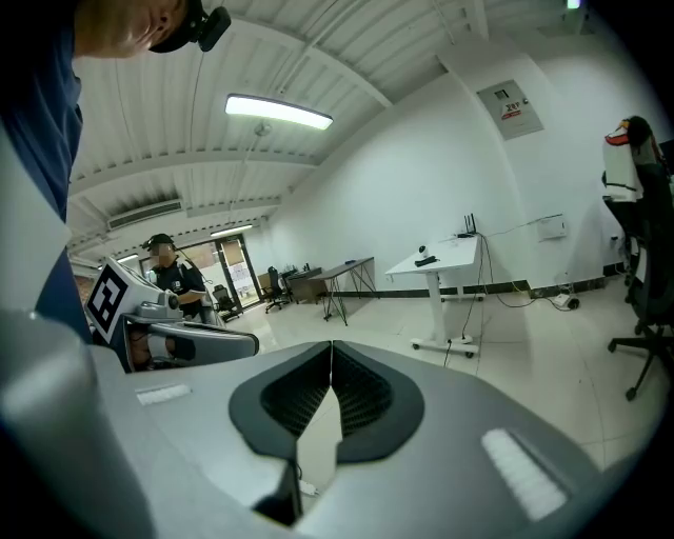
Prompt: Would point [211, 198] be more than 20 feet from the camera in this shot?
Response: no

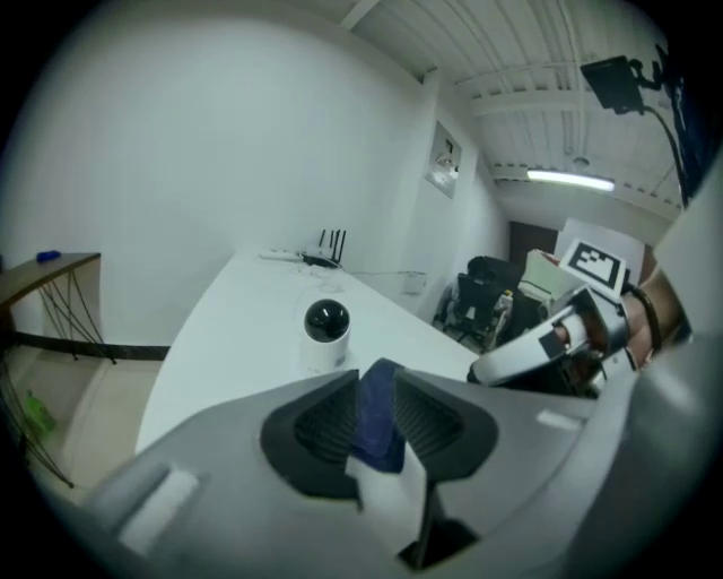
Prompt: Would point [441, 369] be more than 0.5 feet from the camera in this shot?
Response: yes

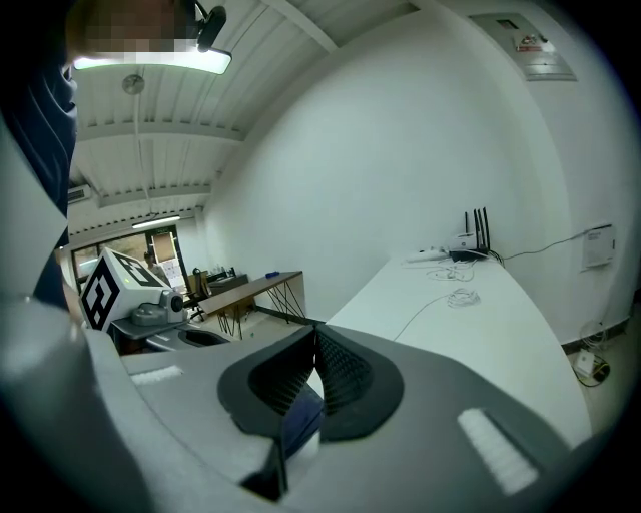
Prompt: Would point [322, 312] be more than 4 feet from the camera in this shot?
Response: yes

